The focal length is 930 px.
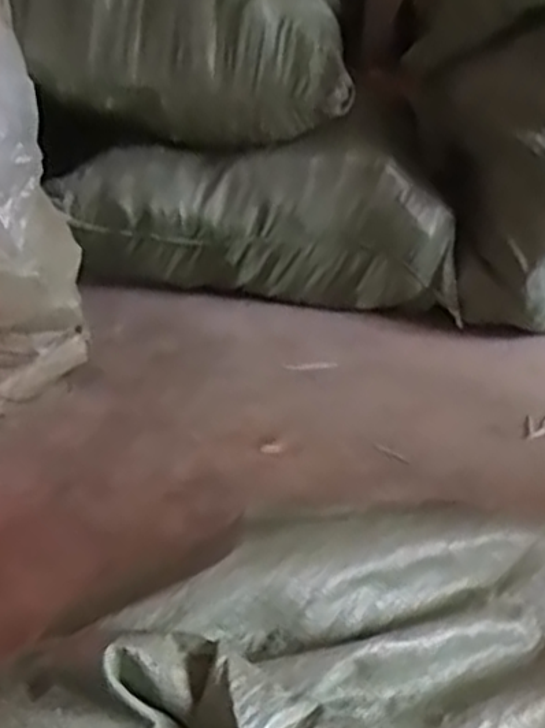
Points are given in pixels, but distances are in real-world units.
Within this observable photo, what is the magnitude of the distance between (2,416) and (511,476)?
81.2cm

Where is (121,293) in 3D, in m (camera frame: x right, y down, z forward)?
(-0.301, -0.136, 1.889)

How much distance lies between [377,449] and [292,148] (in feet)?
1.929

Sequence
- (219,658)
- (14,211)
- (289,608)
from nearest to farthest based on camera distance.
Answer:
(219,658), (289,608), (14,211)

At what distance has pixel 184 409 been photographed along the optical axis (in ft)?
5.139

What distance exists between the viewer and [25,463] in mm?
1378

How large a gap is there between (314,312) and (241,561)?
1.034 metres

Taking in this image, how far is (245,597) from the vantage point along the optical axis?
2.897ft

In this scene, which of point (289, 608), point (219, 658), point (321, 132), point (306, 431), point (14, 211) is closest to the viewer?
point (219, 658)

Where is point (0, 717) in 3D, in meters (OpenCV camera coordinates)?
(-0.226, 0.294, 0.754)

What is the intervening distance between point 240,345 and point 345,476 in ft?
1.489

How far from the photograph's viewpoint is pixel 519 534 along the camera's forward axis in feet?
3.389

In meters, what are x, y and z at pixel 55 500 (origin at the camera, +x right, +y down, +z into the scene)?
(-0.307, 0.195, 1.315)

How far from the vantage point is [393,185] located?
1.759 meters

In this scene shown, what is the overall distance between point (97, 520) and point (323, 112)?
0.834 metres

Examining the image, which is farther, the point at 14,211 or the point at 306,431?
the point at 306,431

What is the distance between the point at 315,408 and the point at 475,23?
0.690 m

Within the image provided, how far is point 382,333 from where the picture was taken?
1857 millimetres

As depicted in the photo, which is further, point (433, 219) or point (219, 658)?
point (433, 219)

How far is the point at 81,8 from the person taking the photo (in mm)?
1589

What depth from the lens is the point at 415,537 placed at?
98.3 centimetres

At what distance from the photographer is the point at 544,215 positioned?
1.675 meters

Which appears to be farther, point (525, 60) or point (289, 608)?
point (525, 60)
